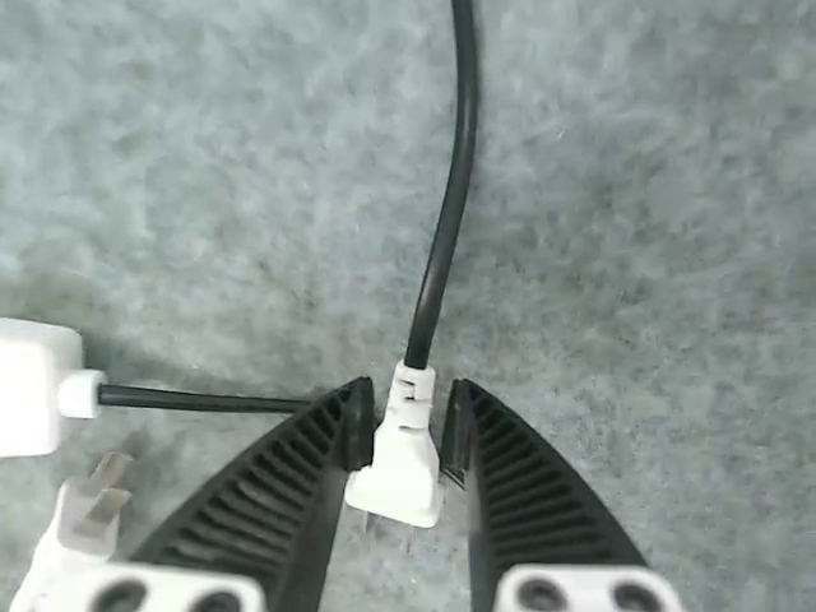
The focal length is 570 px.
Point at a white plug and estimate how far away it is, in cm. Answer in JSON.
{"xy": [398, 476], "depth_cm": 13.2}
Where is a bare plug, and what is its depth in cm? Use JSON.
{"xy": [77, 523], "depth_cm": 13.8}
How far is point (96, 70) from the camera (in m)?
0.133
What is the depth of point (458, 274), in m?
0.140
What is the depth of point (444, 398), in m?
0.147
